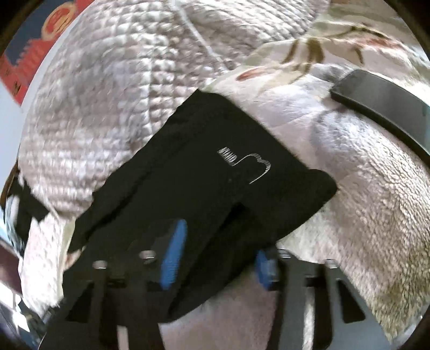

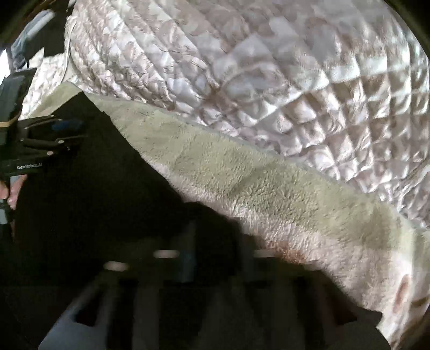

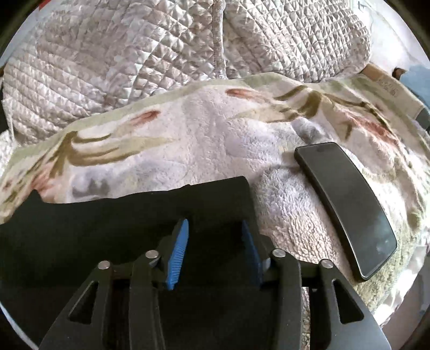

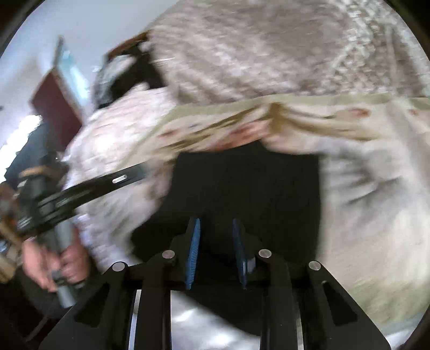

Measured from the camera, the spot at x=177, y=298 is 133 mm away.
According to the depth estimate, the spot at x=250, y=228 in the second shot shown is 117 mm from the camera.
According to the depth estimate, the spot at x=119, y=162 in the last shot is 431 mm from the camera.
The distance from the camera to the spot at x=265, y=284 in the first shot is 64 mm.
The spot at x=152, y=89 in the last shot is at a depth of 532 mm.
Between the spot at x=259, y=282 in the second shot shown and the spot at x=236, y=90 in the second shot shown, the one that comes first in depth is the spot at x=259, y=282 in the second shot shown.
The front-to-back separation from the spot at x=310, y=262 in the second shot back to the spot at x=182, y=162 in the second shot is 54 mm.
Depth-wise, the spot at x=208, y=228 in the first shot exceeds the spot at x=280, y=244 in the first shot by 29 mm.
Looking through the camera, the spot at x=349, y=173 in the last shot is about 153 mm away.
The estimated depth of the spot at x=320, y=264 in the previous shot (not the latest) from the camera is 62 mm.
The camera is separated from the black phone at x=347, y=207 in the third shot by 115 mm.
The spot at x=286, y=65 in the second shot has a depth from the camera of 111 mm.
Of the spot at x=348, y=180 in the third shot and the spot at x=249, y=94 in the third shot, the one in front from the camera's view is the spot at x=348, y=180 in the third shot.
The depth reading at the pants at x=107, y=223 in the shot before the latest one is 121 mm.
